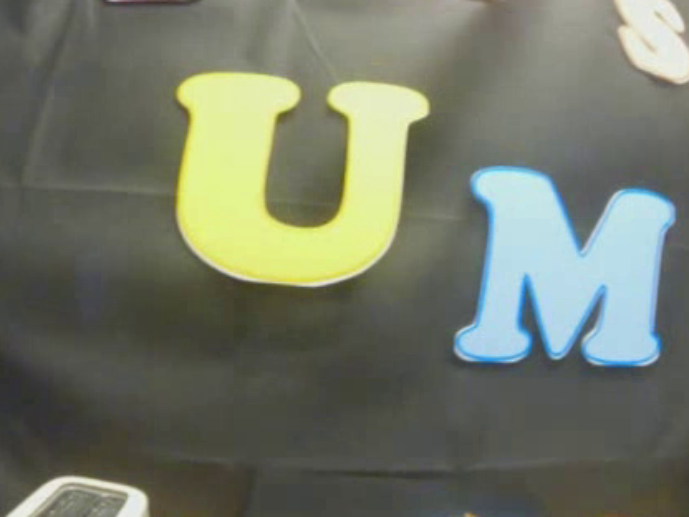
Prompt: Report the depth value at point (179, 468).
[1] 7.8 centimeters [2] 15.9 centimeters [3] 32.7 centimeters [4] 66.9 centimeters
Response: [4]

Prompt: Report the depth value at point (363, 224).
[1] 39.5 centimeters [2] 70.7 centimeters [3] 126.4 centimeters [4] 22.1 centimeters
Response: [2]

Prompt: Report the depth value at point (171, 466).
[1] 104.4 centimeters [2] 66.7 centimeters [3] 163.3 centimeters
Response: [2]

Prompt: Report the depth value at point (77, 315).
[1] 145.8 centimeters [2] 97.8 centimeters [3] 65.6 centimeters
Response: [3]

Prompt: Report the depth value at point (434, 446).
[1] 70.4 centimeters [2] 323.9 centimeters [3] 117.1 centimeters [4] 194.8 centimeters
Response: [1]

Prompt: Report the depth value at point (572, 130).
[1] 75.8 centimeters [2] 152.4 centimeters
Response: [1]

Prompt: What is the distance between point (363, 224) and point (265, 355), measured point to point?
[1] 12.5 centimeters [2] 45.8 centimeters [3] 23.9 centimeters
Response: [3]

